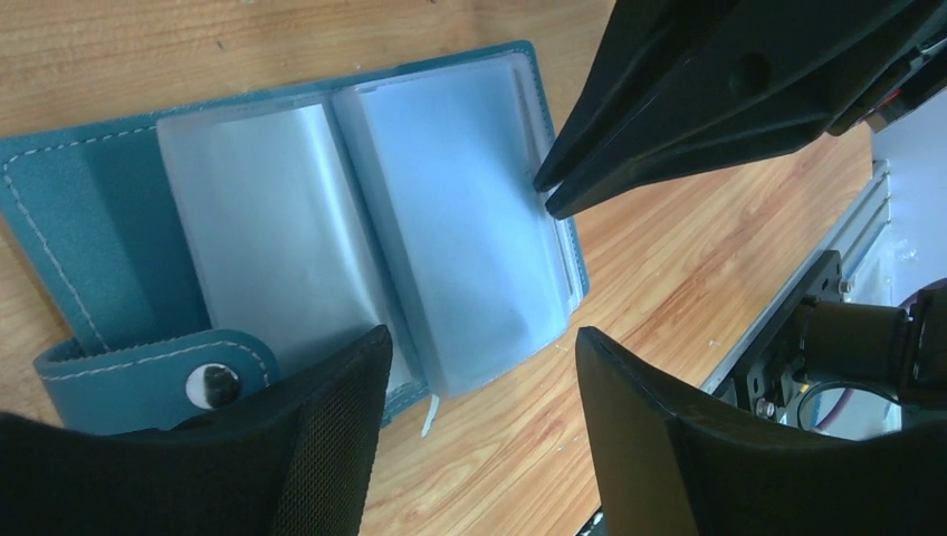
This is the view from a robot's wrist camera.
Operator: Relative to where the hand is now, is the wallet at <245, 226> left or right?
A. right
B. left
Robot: B
